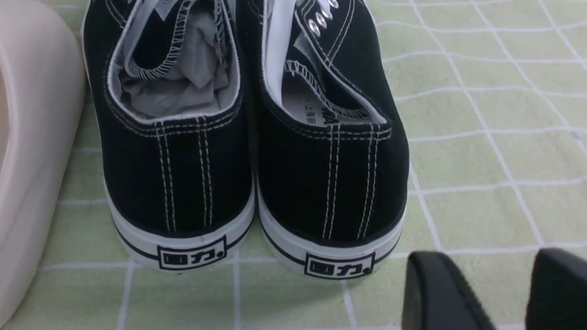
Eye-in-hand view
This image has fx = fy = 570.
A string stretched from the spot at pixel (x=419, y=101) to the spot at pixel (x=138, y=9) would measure 193 millimetres.
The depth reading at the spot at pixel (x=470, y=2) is 455 millimetres.
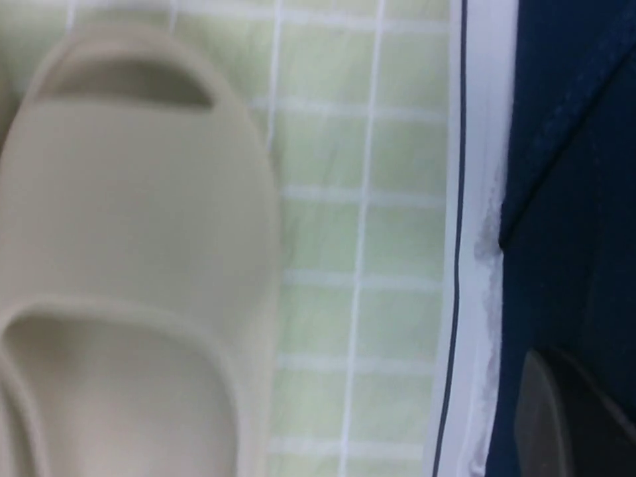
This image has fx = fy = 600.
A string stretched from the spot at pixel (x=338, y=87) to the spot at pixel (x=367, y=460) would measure 181 millimetres.
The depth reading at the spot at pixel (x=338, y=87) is 287 millimetres.
